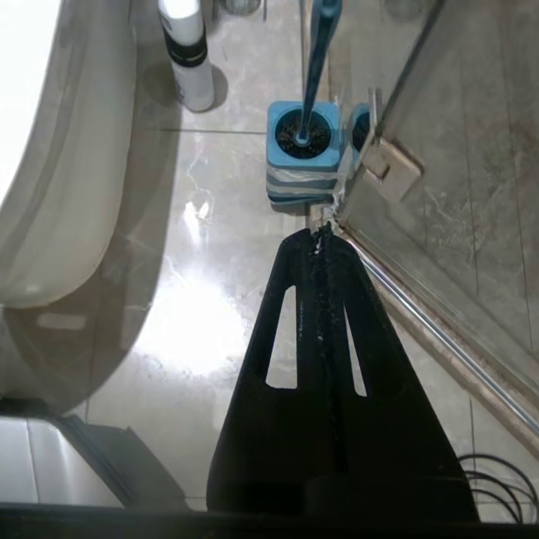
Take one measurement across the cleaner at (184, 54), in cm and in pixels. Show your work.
Real size: about 5.6 cm
Edges: (170, 57), (206, 50)
Apparent size = sqrt((206 - 170)^2 + (57 - 50)^2) = 37 px
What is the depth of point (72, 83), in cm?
48.8
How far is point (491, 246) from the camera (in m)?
0.512
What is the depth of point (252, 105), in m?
0.880
